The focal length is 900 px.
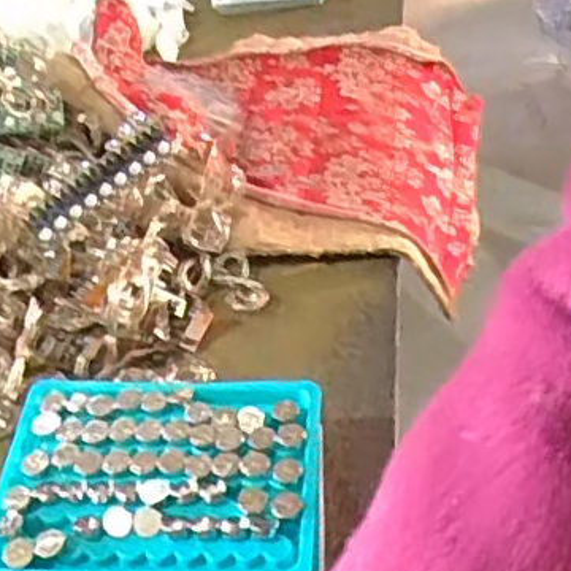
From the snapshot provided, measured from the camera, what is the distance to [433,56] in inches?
26.05

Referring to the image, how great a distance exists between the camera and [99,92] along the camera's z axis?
1.807 feet

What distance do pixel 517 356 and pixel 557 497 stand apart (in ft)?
0.151

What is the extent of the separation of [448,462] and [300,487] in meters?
0.106

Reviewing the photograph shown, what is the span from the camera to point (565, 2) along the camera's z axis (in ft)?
6.371

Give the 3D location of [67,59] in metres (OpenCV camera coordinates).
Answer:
(-0.135, -0.141, 0.564)

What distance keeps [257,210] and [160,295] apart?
0.269ft

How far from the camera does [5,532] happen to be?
0.366m

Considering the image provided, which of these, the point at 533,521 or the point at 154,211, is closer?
the point at 533,521

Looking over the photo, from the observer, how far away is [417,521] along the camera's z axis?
26.5 centimetres

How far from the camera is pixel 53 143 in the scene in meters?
0.555

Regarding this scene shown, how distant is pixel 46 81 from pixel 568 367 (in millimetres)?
410

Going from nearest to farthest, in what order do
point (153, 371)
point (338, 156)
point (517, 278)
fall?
point (517, 278) → point (153, 371) → point (338, 156)

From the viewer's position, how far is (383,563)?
262 millimetres

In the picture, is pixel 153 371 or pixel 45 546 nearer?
pixel 45 546

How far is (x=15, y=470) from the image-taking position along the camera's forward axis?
1.266 feet

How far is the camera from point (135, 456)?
0.385 metres

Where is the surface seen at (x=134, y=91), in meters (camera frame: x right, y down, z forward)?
(-0.095, -0.122, 0.571)

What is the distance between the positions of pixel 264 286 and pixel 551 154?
1.270m

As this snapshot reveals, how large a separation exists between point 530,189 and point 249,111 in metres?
1.058

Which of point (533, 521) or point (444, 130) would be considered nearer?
point (533, 521)

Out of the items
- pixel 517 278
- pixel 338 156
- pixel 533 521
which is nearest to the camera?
pixel 533 521

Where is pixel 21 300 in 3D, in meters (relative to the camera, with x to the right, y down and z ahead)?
(-0.137, 0.008, 0.477)
